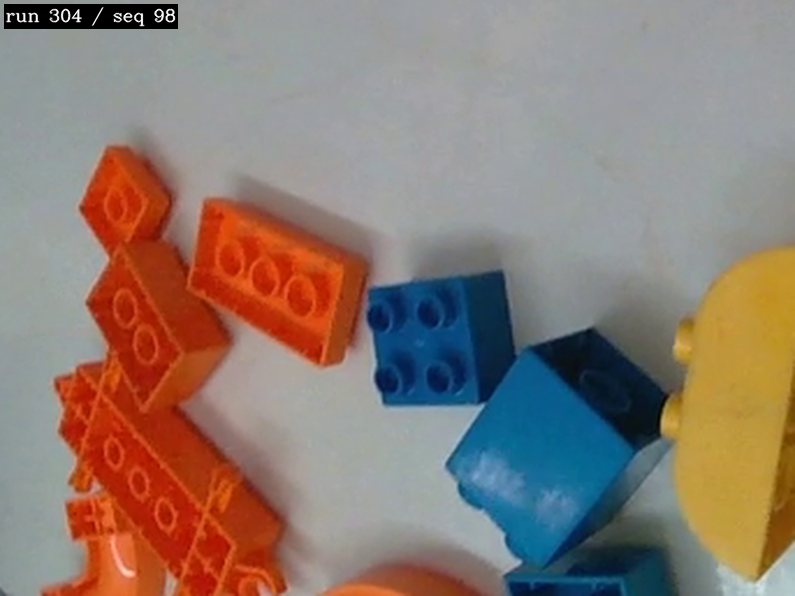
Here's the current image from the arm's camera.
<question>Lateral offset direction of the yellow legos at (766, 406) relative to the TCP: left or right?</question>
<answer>Right.</answer>
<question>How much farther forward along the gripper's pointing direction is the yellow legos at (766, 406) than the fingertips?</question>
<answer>~6.2 centimetres.</answer>
